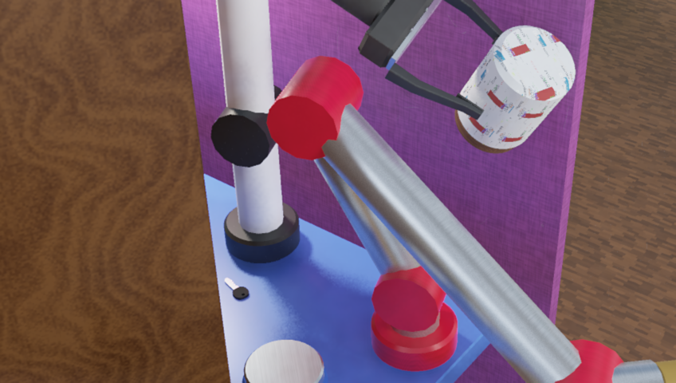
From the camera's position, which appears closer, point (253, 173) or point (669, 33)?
point (253, 173)

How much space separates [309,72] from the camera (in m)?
1.043

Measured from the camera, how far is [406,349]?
3.766 feet

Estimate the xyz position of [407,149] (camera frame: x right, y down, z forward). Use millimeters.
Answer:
(88, -53, 1355)

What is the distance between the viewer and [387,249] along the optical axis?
1.099m

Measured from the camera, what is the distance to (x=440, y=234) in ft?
3.264

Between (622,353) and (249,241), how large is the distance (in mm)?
1196

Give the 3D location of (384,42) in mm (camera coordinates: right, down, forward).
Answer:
(47, -151, 1084)

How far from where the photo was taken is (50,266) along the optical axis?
32.03 inches

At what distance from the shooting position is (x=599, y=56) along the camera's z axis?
3.233 m

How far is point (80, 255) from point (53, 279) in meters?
0.028

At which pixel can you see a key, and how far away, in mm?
(237, 290), 1278 mm

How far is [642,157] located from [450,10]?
1737 millimetres

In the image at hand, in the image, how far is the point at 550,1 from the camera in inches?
43.76

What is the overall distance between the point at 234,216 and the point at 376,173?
0.375 m

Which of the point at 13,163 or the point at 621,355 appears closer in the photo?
the point at 13,163

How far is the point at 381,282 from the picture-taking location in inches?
43.77

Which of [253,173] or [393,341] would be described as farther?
[253,173]
